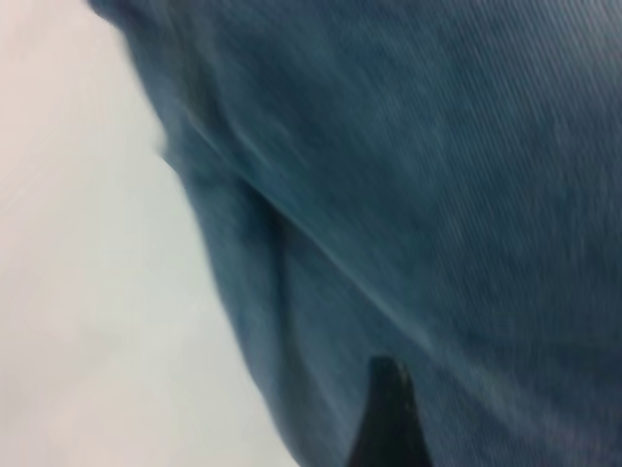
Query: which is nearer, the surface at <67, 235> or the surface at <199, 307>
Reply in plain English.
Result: Pretty sure it's the surface at <199, 307>.
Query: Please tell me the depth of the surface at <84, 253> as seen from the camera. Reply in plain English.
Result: About 12.3 in.
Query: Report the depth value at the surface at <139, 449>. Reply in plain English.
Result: Close to 11.7 in.
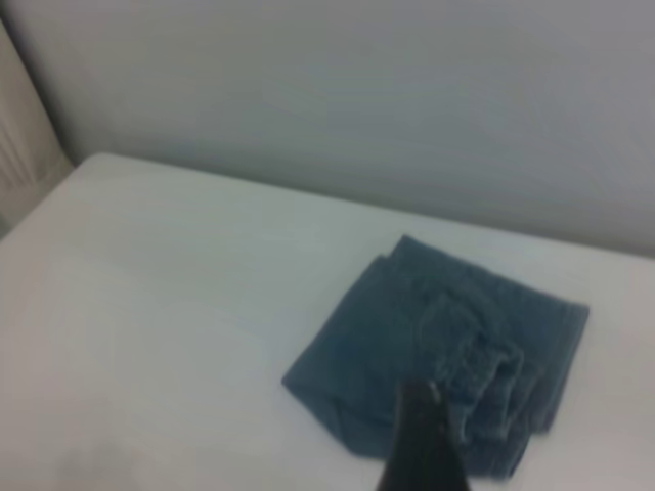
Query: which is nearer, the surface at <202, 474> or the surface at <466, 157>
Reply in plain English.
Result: Pretty sure it's the surface at <202, 474>.
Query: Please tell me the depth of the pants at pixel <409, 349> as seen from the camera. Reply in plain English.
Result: About 27.8 in.
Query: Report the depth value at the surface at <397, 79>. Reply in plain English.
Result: Close to 32.7 in.
